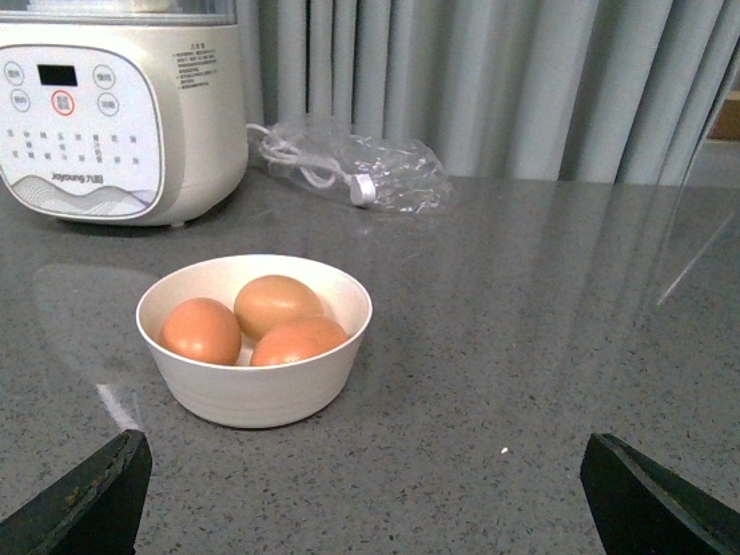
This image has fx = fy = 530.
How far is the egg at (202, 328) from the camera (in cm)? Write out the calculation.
True size ≈ 3.9 cm
Edges: (165, 320), (240, 338)
Apparent size = √((240 - 165)² + (338 - 320)²) = 77 px
Distance = focal length × true size / apparent size = 530 × 3.9 / 77 = 26.8 cm
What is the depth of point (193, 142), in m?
0.44
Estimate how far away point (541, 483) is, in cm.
23.2
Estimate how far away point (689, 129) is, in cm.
61.5
